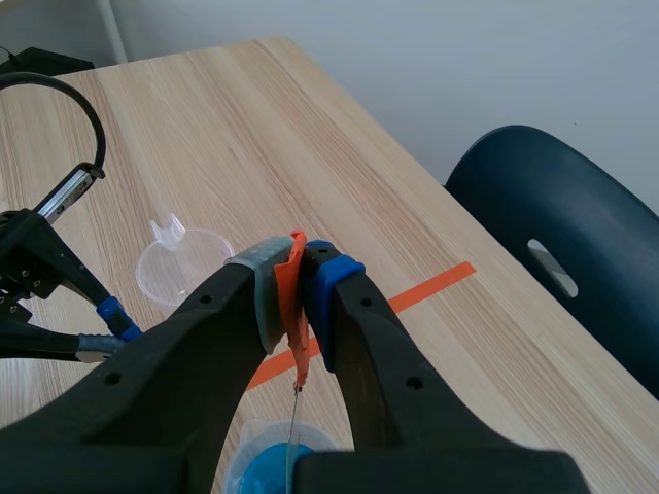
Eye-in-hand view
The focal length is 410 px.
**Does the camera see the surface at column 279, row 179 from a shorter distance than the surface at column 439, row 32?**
yes

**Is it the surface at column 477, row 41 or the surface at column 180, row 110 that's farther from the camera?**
surface at column 477, row 41

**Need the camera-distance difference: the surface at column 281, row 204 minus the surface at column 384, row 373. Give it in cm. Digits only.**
50.4

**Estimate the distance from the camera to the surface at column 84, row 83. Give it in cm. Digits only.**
70.7

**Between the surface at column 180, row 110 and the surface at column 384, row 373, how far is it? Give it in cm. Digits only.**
71.8

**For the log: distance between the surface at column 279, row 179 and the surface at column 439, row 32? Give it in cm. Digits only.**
62.8

